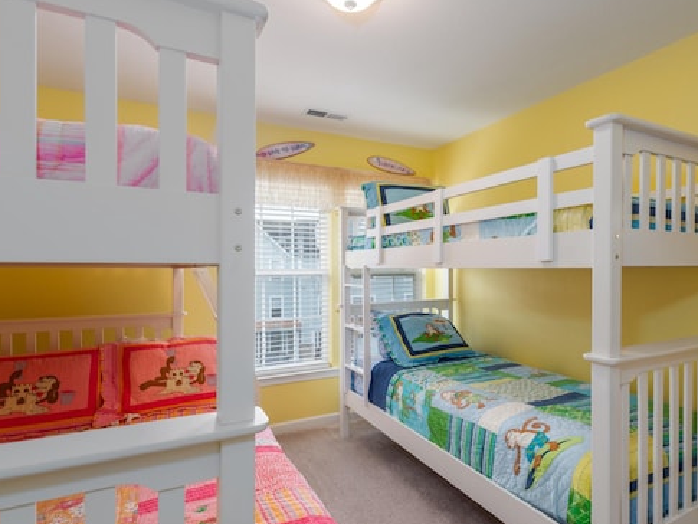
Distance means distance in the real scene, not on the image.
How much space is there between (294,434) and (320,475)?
72cm

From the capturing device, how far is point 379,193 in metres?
2.81

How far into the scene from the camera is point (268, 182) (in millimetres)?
3107

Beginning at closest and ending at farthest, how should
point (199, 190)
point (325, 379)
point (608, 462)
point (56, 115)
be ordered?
point (199, 190), point (608, 462), point (56, 115), point (325, 379)

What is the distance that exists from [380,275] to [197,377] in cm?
182

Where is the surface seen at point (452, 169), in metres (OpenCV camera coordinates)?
(0.92, -0.82, 3.62)

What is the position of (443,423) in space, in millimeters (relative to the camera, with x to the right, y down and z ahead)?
(489, 830, 2044)

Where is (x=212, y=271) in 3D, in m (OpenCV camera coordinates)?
(-0.94, 0.07, 2.89)

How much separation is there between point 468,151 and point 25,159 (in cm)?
327

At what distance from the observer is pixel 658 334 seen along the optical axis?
2.11m

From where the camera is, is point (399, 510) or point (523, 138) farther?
point (523, 138)

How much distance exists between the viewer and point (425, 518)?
203 centimetres

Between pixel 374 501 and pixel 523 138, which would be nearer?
pixel 374 501

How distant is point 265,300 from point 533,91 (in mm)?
2391

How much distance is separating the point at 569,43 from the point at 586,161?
1.06 meters

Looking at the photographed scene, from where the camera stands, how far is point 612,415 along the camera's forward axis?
1.25 meters

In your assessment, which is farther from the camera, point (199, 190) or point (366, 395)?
point (366, 395)

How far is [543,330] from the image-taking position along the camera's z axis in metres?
2.75

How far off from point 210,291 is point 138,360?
54cm

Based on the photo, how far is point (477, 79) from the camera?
2475 mm

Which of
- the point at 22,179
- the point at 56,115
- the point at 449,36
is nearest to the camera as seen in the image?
the point at 22,179

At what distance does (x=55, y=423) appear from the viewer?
1.96m

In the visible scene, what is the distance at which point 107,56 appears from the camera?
680 mm
